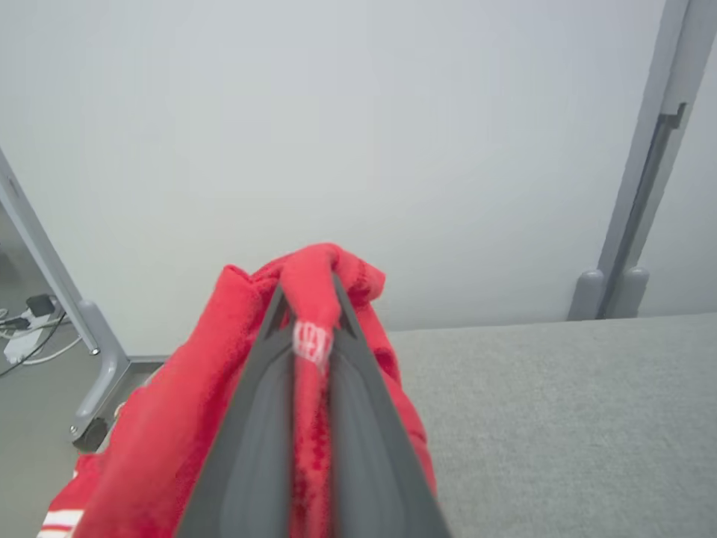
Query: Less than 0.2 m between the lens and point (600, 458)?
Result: nope
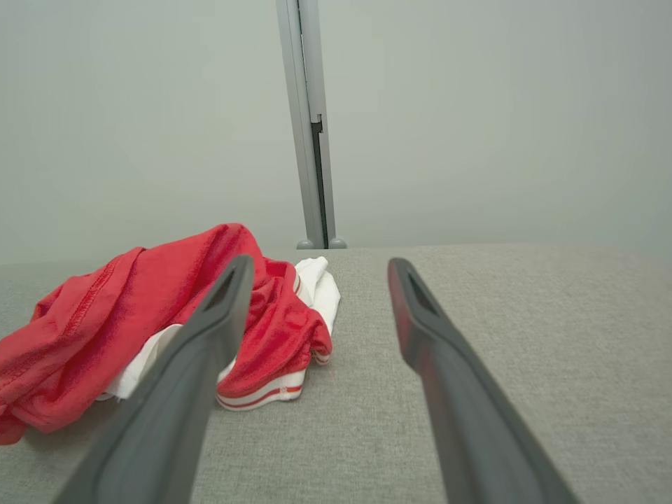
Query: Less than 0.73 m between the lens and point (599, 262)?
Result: yep
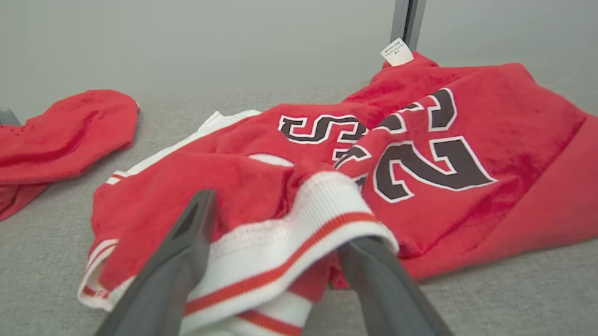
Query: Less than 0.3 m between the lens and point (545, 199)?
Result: yep
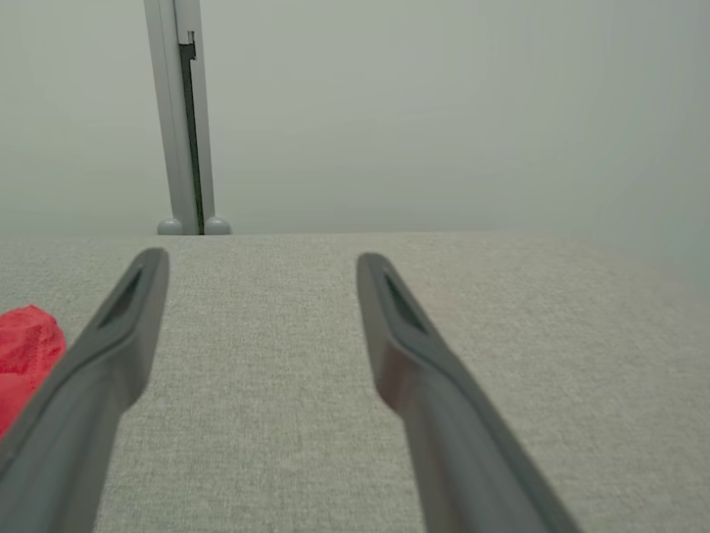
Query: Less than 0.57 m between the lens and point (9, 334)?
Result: yep
